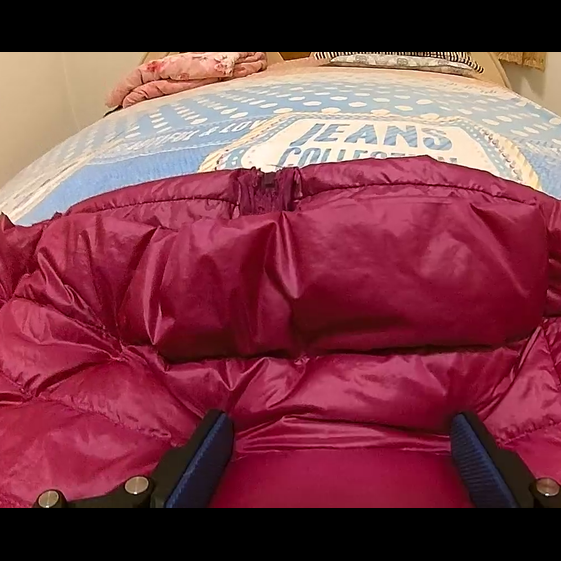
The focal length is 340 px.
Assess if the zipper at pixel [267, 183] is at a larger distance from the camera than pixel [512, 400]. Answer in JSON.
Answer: {"answer": true}
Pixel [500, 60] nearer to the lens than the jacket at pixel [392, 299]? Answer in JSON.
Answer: {"answer": false}
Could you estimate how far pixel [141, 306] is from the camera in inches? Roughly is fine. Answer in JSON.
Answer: {"answer_in": 5}
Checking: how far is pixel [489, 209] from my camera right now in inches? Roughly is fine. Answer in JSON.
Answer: {"answer_in": 4}
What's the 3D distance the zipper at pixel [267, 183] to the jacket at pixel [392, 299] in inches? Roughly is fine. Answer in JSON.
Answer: {"answer_in": 3}
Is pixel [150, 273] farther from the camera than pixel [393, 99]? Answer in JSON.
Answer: {"answer": false}
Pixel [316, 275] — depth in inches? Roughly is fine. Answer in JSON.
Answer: {"answer_in": 4}
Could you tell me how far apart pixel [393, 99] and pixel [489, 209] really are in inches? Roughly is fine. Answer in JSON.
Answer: {"answer_in": 20}
